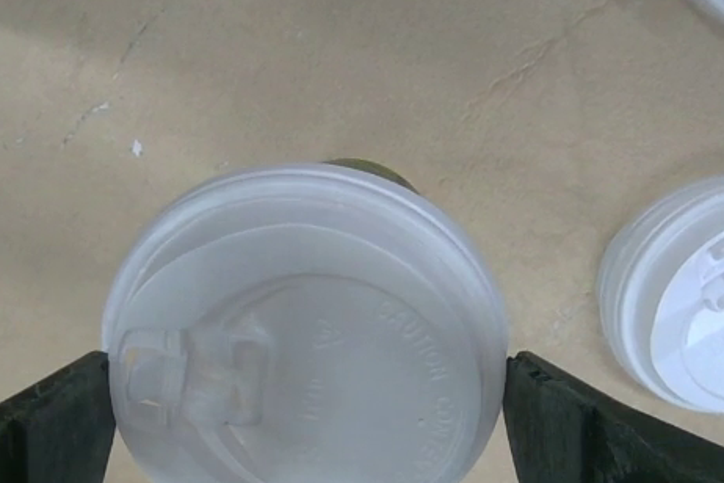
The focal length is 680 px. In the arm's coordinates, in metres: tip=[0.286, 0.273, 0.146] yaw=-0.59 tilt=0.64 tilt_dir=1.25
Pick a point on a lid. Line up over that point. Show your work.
Lid: pixel (306, 326)
Spot straight below the gripper: (309, 364)
Gap right in the image: about 0.003 m
Gap up in the image: about 0.014 m
Image right, in the arm's axes = (cos(yaw), sin(yaw)) = (cos(-0.59), sin(-0.59)) = (0.831, -0.556)
Image up, in the arm's axes = (-sin(yaw), cos(yaw)) = (0.556, 0.831)
Move = gap right * image right + gap up * image up = 0.003 * (0.831, -0.556) + 0.014 * (0.556, 0.831) = (0.010, 0.010) m
Target = tip + move = (0.286, 0.273) + (0.010, 0.010) = (0.296, 0.283) m
Length of the move = sqrt(0.010^2 + 0.010^2) = 0.014 m
Lined up before the move (within 0.02 m)? 0.014 < 0.02, so yes
